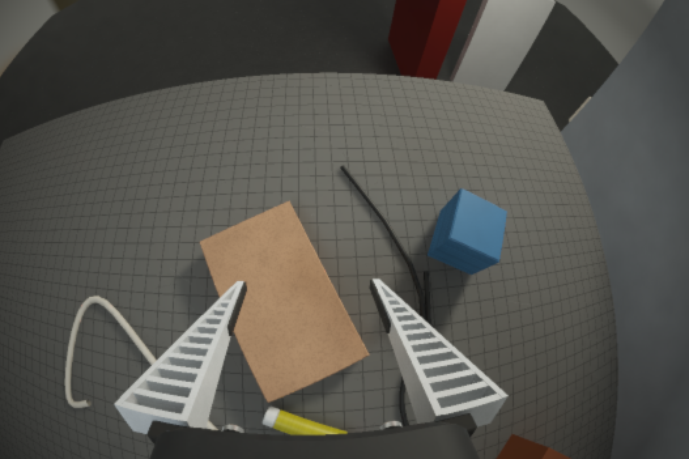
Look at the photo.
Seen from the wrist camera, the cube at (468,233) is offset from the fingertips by 124 mm right.
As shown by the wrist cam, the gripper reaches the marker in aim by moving down.
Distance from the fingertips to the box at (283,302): 79 mm.
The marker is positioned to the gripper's left.
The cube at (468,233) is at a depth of 201 mm.
